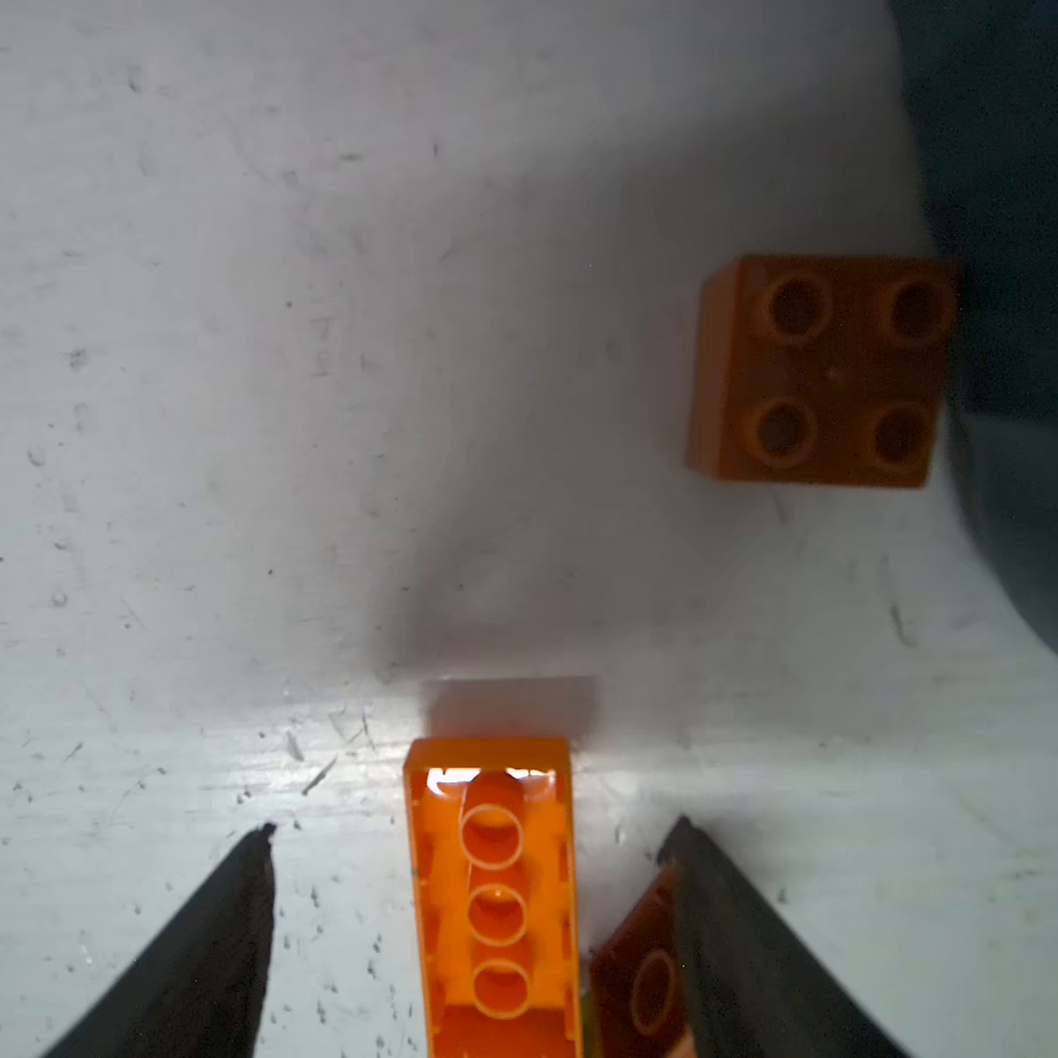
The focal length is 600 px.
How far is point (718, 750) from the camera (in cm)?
12.0
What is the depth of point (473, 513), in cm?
11.7
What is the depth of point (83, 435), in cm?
12.2
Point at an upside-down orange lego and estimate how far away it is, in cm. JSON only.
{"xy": [495, 905], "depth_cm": 11.8}
